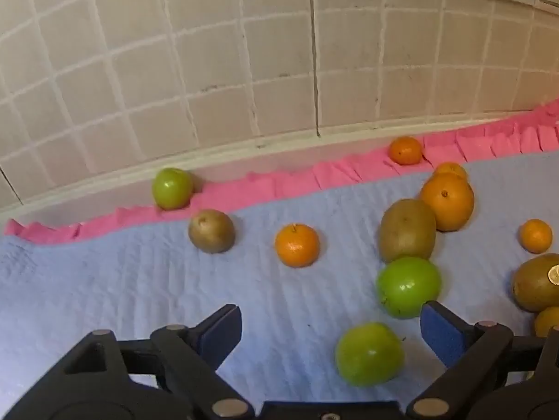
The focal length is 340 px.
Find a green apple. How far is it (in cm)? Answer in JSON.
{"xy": [368, 355], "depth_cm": 22.3}
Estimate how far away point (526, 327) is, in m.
0.265
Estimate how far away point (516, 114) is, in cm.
46.4
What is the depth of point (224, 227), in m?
0.321
